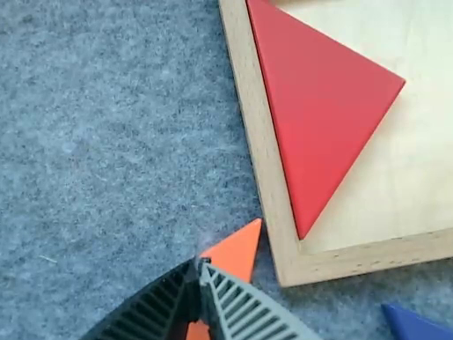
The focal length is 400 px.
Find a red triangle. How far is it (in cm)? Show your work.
Position in the image: (316, 98)
Edge pixels: (272, 120), (398, 91)
Apparent span = sqrt((398 - 272)^2 + (120 - 91)^2) = 129 px
Actual span: about 4.5 cm
Distance = focal length * actual span / apparent span = 400 * 4.5 / 129 = 14.0 cm
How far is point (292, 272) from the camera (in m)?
0.13
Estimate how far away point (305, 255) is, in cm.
13.4
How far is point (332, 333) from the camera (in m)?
0.14
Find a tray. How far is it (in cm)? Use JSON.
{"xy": [276, 203], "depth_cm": 13.7}
